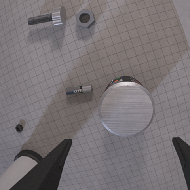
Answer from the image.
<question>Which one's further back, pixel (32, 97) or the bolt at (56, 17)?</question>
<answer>pixel (32, 97)</answer>
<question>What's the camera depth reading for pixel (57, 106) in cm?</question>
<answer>33.8 centimetres</answer>
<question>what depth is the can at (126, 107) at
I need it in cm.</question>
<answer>20.6 centimetres</answer>
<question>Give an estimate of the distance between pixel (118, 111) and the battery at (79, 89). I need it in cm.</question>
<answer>12.1 centimetres</answer>
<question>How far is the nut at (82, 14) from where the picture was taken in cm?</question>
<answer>28.8 centimetres</answer>
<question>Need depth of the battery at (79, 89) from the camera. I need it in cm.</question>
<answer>31.0 centimetres</answer>
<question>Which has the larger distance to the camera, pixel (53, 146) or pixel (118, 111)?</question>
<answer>pixel (53, 146)</answer>
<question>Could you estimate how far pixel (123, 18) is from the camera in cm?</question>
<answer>28.8 centimetres</answer>
